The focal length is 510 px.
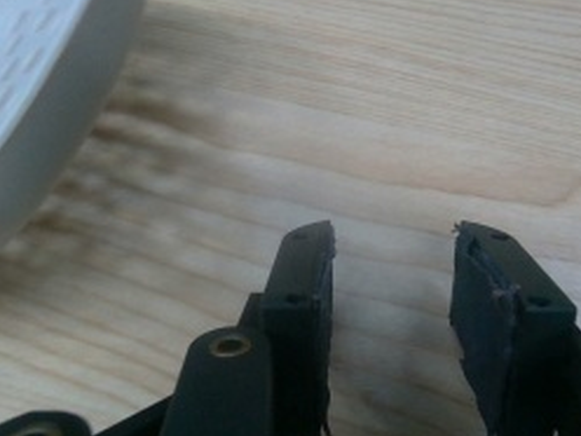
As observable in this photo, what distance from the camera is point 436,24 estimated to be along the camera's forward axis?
0.15 meters

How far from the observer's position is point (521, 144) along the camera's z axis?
13.0 centimetres

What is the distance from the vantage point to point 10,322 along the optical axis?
12.3 centimetres

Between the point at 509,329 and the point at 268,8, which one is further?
the point at 268,8

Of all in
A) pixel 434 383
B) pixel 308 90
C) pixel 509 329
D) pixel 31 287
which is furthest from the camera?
pixel 308 90

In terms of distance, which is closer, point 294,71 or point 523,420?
point 523,420

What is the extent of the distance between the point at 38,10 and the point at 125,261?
6.5cm

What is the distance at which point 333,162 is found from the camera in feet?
0.44

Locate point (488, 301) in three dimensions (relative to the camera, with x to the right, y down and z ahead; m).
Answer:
(0.031, 0.013, 0.077)

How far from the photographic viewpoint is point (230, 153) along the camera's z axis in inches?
5.49

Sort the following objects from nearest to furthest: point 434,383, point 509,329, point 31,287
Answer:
point 509,329
point 434,383
point 31,287

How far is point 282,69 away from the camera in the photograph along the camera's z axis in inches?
5.97

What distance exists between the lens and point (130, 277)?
4.93 inches

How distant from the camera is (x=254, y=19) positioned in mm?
162

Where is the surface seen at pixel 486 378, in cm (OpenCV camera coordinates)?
(3.1, 2.6, 7.7)

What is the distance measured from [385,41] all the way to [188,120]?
0.06m

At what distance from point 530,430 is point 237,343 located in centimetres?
4.6

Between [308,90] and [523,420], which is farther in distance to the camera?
[308,90]

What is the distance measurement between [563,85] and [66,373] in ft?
0.48

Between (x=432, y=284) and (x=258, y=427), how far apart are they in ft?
0.23

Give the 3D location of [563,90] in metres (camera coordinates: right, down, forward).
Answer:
(0.077, -0.036, 0.137)

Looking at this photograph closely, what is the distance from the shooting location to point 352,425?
10.4cm

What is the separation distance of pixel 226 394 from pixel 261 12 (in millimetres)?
133
